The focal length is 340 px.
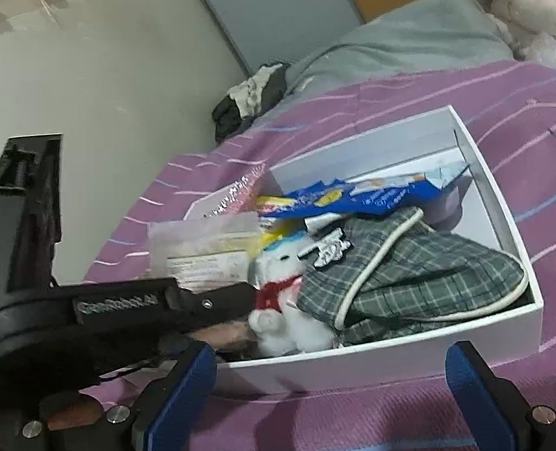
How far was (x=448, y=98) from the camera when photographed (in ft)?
0.85

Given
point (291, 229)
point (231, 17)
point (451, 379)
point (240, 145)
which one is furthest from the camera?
point (231, 17)

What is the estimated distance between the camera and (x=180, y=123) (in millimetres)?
800

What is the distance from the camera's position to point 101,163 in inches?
23.13

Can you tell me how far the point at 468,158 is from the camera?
7.98 inches

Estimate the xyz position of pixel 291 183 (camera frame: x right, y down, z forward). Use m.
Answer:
(0.012, -0.038, 0.303)

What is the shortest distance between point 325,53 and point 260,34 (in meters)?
0.39

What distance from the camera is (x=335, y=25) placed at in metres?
0.90

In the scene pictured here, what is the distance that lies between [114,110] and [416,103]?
1.978 ft

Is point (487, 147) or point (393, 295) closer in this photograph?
point (393, 295)

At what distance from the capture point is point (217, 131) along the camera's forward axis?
89.6 cm

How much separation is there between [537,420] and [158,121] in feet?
2.68

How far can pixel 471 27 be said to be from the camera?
0.52 metres

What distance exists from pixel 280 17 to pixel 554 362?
1116 mm

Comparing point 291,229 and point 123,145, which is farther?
point 123,145

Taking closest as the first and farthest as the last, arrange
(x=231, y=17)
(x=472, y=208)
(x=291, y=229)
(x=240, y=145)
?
(x=472, y=208), (x=291, y=229), (x=240, y=145), (x=231, y=17)

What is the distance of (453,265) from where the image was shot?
0.11 m

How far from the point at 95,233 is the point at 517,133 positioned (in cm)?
61.9

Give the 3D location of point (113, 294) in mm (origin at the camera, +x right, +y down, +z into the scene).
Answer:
(-58, 23, 108)

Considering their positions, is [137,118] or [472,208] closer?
[472,208]

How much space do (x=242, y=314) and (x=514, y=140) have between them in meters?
0.21

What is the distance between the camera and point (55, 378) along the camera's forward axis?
3.58 inches

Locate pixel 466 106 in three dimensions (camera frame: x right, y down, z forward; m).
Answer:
(0.155, -0.106, 0.243)
